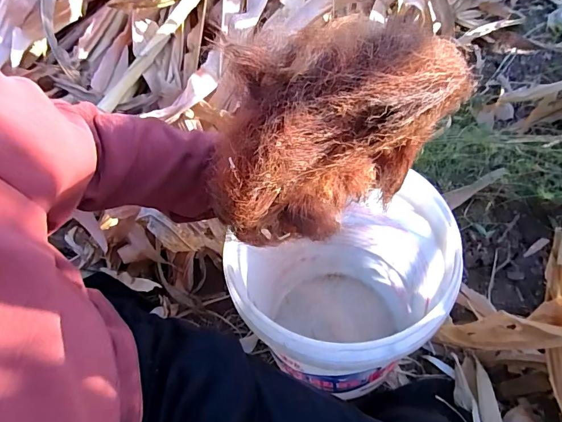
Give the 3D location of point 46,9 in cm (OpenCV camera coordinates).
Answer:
(-41.2, -35.3, 67.0)

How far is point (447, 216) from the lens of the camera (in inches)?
19.95

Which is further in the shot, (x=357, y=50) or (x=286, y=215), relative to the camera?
(x=286, y=215)

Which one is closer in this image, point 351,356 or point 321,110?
point 321,110

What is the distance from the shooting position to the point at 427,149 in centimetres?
75.0

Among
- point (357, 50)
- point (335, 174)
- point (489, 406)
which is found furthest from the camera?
point (489, 406)

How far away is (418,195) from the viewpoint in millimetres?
551

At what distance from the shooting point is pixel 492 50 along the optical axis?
1200 millimetres

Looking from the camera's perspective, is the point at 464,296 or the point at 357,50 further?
the point at 464,296

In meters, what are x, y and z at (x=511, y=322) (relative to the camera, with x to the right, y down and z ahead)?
(0.286, 0.138, 0.465)

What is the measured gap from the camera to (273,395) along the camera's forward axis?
34.0 centimetres

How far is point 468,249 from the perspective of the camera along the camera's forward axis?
848 mm

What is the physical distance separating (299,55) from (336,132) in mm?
66

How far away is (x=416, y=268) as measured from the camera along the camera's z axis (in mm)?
638

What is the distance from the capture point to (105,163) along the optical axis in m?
0.374

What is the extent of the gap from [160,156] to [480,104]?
0.967m

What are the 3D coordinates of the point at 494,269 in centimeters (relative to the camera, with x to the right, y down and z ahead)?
(47.0, 12.9, 82.7)

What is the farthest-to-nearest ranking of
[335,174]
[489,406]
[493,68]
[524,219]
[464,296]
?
[493,68], [524,219], [464,296], [489,406], [335,174]

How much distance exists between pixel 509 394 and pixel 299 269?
1.418 ft

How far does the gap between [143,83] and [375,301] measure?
2.150 feet

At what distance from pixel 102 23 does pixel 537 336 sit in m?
0.949

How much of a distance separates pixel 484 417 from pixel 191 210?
21.45 inches

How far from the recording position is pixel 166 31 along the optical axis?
29.76 inches
